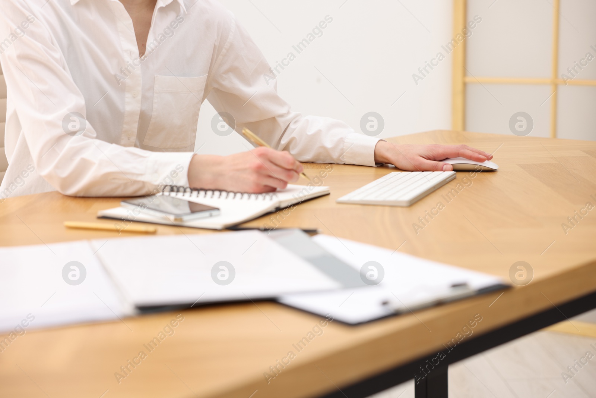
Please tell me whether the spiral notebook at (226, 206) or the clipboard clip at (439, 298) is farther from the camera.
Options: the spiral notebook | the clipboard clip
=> the spiral notebook
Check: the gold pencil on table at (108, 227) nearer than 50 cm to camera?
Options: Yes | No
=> No
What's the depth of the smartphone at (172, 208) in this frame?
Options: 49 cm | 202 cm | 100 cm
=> 100 cm
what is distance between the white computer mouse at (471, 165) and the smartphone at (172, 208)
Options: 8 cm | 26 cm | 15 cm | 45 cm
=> 45 cm
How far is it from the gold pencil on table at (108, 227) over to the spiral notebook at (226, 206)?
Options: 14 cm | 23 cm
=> 14 cm
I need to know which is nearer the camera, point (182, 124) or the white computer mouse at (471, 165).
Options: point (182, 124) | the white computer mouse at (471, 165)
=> the white computer mouse at (471, 165)
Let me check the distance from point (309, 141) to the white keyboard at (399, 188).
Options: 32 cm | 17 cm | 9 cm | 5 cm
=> 32 cm
